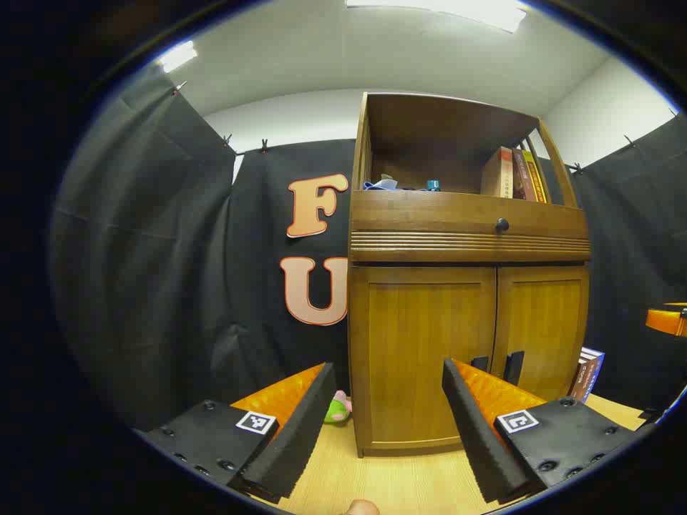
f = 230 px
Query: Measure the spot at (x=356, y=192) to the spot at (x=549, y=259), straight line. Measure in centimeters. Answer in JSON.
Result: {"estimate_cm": 37.5}
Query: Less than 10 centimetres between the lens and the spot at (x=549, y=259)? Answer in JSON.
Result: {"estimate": false}
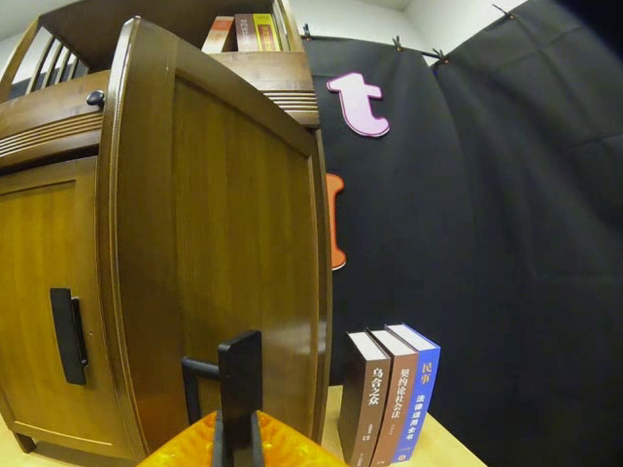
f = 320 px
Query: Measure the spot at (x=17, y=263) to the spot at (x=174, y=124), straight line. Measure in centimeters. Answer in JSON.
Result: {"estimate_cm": 38.8}
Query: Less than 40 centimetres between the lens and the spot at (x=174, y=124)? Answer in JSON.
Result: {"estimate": true}
